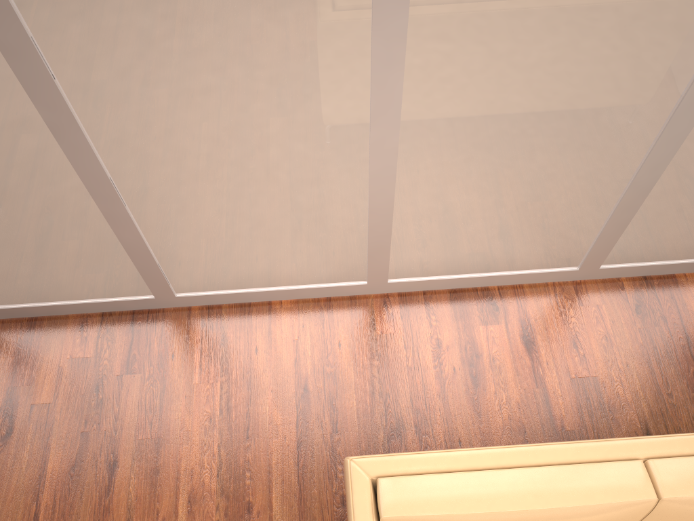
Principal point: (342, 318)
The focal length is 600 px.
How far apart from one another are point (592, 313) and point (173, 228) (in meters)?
1.99

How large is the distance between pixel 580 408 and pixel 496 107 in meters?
1.44

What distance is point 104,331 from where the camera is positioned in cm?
293

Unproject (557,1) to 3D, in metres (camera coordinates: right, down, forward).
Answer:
(0.58, -0.86, 1.61)

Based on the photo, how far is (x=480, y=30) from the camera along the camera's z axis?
1.68 metres

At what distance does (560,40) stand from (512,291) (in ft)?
4.70

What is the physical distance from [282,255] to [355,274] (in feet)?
1.24

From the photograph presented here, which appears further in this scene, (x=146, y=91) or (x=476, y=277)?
(x=476, y=277)

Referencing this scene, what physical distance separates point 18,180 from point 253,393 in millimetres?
1287

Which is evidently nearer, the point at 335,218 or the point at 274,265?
the point at 335,218

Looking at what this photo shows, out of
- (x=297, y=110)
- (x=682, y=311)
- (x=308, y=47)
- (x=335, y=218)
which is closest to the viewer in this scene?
(x=308, y=47)

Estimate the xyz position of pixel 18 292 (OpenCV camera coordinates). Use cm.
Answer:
(-149, -12, 275)

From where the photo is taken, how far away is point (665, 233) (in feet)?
8.71

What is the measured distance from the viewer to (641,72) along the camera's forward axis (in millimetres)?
1844

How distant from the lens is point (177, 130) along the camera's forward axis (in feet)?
6.36

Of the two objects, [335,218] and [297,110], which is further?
[335,218]

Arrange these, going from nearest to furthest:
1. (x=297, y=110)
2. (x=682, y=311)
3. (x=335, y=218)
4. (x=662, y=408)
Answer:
(x=297, y=110)
(x=335, y=218)
(x=662, y=408)
(x=682, y=311)

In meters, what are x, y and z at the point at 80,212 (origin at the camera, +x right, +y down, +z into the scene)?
(-1.00, -0.40, 2.28)

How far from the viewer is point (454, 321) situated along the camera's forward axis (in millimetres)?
2905

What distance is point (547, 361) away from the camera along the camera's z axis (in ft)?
9.18

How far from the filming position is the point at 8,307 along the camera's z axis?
2867 mm

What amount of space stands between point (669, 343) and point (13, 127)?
9.32 feet

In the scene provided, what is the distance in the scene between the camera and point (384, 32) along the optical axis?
1657mm
